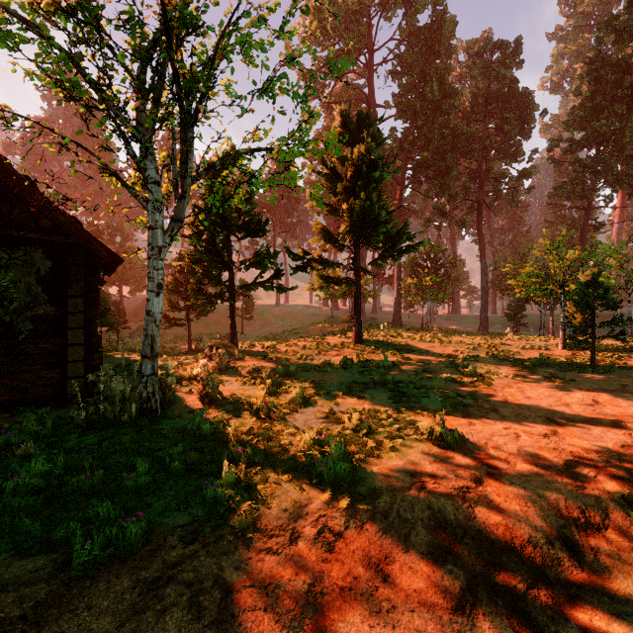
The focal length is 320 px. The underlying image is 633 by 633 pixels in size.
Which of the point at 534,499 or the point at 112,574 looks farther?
the point at 534,499

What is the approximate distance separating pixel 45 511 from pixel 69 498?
243 millimetres

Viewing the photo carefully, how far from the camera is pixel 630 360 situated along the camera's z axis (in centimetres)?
1270

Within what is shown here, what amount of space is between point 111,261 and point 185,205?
2598 mm

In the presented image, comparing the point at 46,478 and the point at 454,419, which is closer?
the point at 46,478

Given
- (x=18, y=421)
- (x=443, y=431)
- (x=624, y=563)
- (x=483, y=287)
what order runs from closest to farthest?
(x=624, y=563)
(x=443, y=431)
(x=18, y=421)
(x=483, y=287)

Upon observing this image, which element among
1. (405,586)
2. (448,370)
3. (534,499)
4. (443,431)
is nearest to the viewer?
(405,586)

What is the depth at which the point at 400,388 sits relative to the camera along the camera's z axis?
927 cm

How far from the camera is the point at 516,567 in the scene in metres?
3.30

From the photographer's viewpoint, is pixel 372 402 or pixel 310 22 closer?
pixel 372 402

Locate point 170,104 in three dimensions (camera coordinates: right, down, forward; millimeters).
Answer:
(-2434, -3540, 5281)

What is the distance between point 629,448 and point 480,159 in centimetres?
3499

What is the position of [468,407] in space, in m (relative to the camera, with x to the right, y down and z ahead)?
(3.57, 2.15, 7.45)

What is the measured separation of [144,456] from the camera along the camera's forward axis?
4789 millimetres

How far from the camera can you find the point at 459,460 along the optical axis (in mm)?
4957

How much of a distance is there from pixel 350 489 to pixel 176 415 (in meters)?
4.39

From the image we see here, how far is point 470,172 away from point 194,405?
38.3 meters

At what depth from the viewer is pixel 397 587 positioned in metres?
3.03

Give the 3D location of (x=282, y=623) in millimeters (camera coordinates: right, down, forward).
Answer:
(-280, 2519, 2596)

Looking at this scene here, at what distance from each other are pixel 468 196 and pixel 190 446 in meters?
37.2

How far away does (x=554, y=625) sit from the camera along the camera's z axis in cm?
277

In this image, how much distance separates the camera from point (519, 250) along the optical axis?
178 ft

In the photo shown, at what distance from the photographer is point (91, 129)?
52500 millimetres
